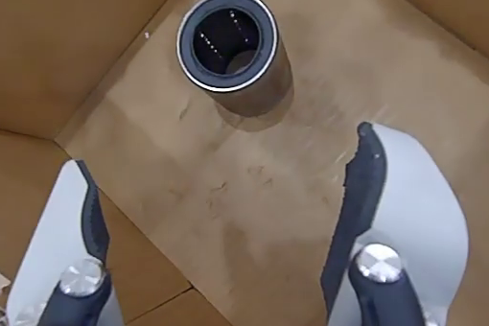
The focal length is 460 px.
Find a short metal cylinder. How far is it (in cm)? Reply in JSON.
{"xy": [228, 44], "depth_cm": 26.5}
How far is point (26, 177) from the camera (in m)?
0.241
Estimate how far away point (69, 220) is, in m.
0.101
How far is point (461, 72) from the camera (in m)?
0.260
